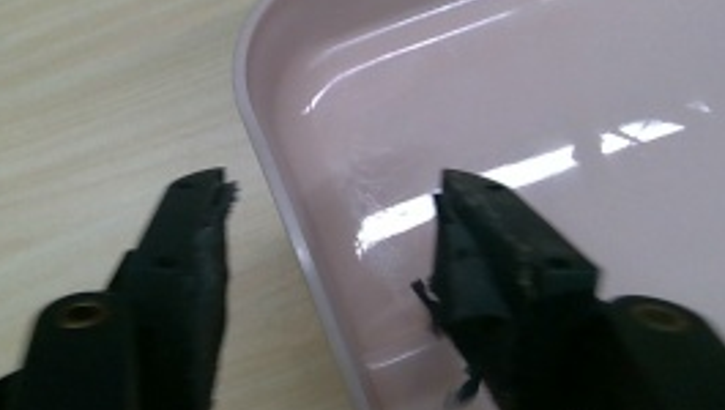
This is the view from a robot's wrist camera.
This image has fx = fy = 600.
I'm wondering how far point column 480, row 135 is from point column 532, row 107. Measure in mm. 21
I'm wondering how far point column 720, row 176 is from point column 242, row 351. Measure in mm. 175
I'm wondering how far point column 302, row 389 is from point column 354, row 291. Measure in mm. 40
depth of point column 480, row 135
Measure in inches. 8.2
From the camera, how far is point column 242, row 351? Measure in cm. 20.3
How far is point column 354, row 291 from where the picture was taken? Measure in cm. 19.5
